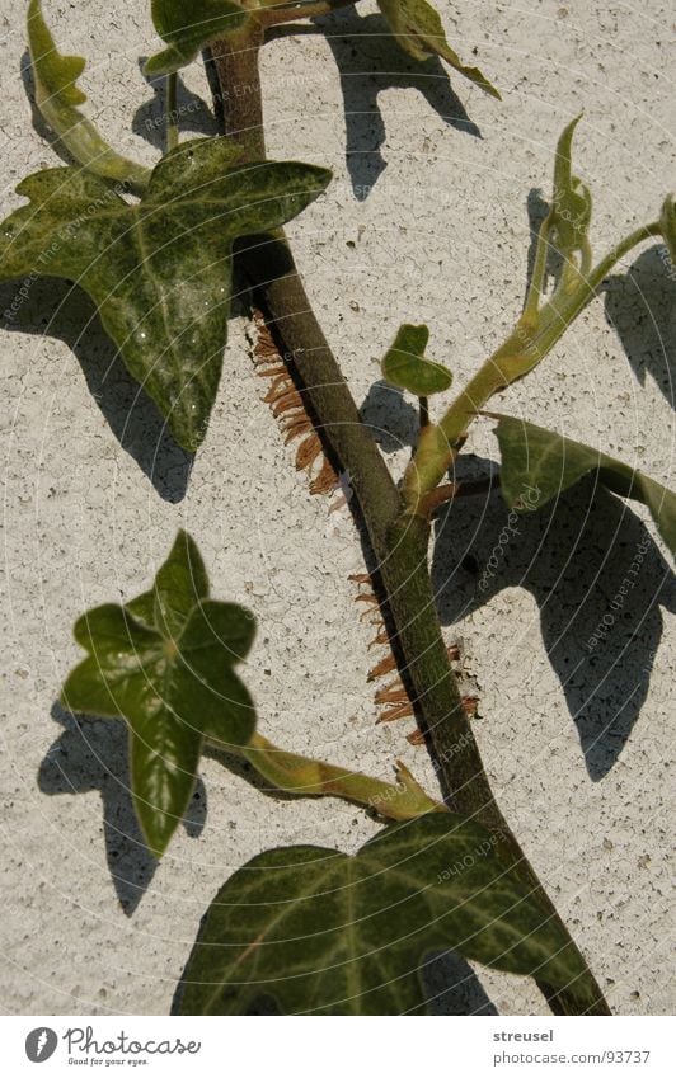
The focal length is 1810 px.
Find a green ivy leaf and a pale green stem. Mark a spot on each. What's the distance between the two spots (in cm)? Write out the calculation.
Green ivy leaf: pixel (367, 924), depth ≈ 21.8 cm
Pale green stem: pixel (510, 363), depth ≈ 24.8 cm
Offset across the image ≈ 7.3 cm
Depth offset = 24.8 - 21.8 = 3.0 cm
Distance = √(offset across the image² + depth offset²) = √(7.3² + 3.0²) = 7.9 cm
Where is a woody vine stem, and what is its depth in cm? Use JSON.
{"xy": [379, 507], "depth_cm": 23.9}
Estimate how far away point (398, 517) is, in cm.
23.8
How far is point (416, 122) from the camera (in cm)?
26.2
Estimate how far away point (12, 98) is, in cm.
24.2
